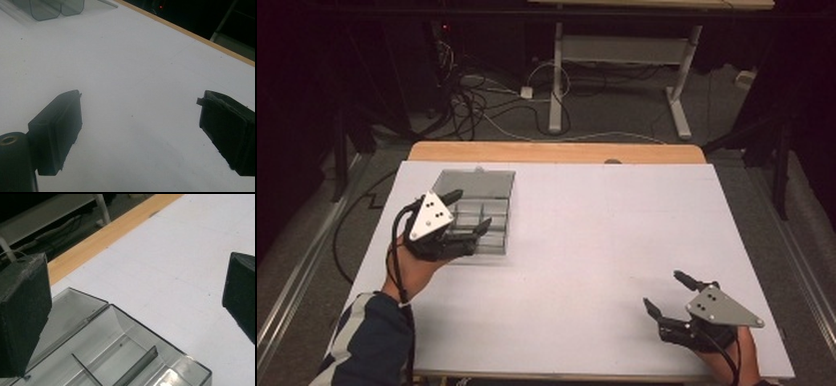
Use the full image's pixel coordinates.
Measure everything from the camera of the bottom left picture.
closer to camera (the spot at <91, 278> vs the spot at <0, 283>): the spot at <0, 283>
distance camera to the box at <121, 377>: 230 millimeters
real distance the spot at <61, 311> to the box at <121, 377>: 144 millimeters
